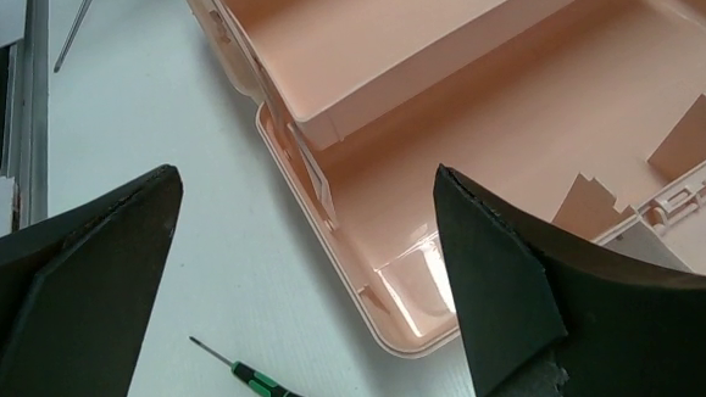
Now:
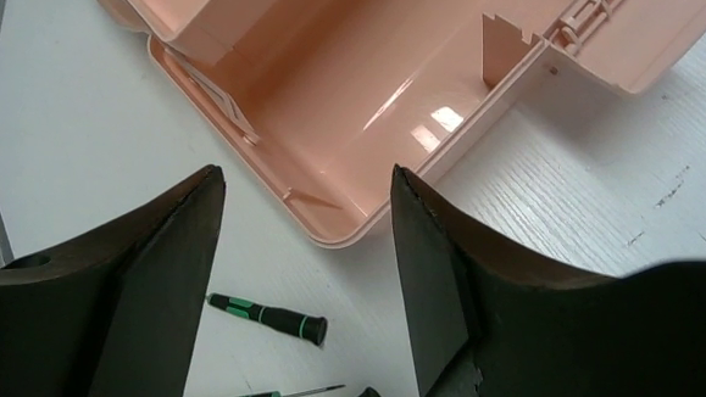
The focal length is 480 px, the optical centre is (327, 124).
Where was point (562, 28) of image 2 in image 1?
[655, 208]
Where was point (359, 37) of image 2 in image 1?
[437, 153]
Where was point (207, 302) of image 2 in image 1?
[231, 368]
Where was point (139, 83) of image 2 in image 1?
[216, 135]
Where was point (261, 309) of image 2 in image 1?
[285, 394]
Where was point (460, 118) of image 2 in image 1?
hidden
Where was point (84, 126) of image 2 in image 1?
[152, 159]
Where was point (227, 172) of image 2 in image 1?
[281, 244]
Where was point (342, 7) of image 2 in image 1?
[426, 121]
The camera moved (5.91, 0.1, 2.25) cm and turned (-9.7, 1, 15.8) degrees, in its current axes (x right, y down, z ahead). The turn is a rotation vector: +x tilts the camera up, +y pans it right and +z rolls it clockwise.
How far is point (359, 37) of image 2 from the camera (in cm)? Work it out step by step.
In image 1: (437, 153)
Lens distortion: small
With the camera's turn undone = (437, 153) rotated by (9.7, -1, -15.8) degrees = (422, 42)
Disparity in x = 422 - 359 = 63 px
Pixels from centre = 422 - 327 = 95 px
Depth = (focal length * move right - pixels from centre * move ahead) / disparity = (480 * 5.91 - 95 * 2.25) / 63 = (2836.8 - 213.75) / 63 = 2623.05 / 63 = 41.6 cm
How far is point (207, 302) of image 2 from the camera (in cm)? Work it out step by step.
In image 1: (231, 368)
Lens distortion: small
With the camera's turn undone = (231, 368) rotated by (9.7, -1, -15.8) degrees = (284, 291)
Disparity in x = 284 - 207 = 77 px
Pixels from centre = 284 - 327 = -43 px
Depth = (focal length * move right - pixels from centre * move ahead) / disparity = (480 * 5.91 - (-43) * 2.25) / 77 = (2836.8 - (-96.75)) / 77 = 2933.55 / 77 = 38.1 cm
